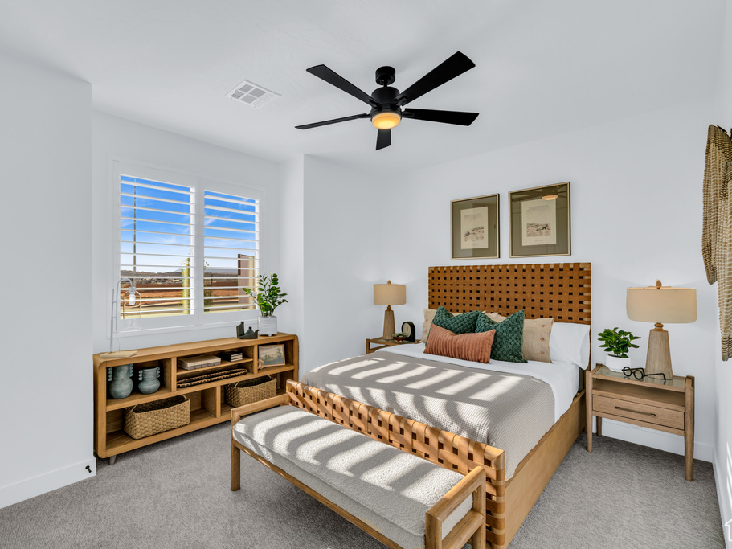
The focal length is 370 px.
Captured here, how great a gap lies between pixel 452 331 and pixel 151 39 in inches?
120

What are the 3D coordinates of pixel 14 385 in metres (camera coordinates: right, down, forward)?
(-2.15, 0.68, 2.18)

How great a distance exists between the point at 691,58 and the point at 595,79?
0.49 meters

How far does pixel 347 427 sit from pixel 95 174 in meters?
2.82

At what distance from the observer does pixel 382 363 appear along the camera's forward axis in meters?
3.05

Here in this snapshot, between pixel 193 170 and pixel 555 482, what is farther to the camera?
pixel 193 170

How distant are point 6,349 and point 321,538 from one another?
2159mm

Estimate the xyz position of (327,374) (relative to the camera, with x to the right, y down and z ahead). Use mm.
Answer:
(-293, 750, 2774)

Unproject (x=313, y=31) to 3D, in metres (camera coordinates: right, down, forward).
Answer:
(-0.29, -1.33, 2.03)

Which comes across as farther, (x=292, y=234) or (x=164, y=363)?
(x=292, y=234)

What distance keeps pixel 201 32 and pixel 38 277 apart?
5.95ft

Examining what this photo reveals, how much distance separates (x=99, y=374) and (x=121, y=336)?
50 cm

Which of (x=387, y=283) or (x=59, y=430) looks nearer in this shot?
(x=59, y=430)

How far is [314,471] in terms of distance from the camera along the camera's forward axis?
180 cm

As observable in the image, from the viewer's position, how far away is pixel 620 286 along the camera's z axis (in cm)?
327

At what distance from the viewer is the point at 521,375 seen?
2.73 meters

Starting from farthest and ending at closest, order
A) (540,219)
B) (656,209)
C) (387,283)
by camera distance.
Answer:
(387,283) → (540,219) → (656,209)

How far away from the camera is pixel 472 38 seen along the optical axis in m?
2.11

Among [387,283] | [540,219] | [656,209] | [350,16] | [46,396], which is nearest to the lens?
[350,16]

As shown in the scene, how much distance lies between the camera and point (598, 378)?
2.99 metres

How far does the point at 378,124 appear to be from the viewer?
94.7 inches

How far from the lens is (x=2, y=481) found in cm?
214

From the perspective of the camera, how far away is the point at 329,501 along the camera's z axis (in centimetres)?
178
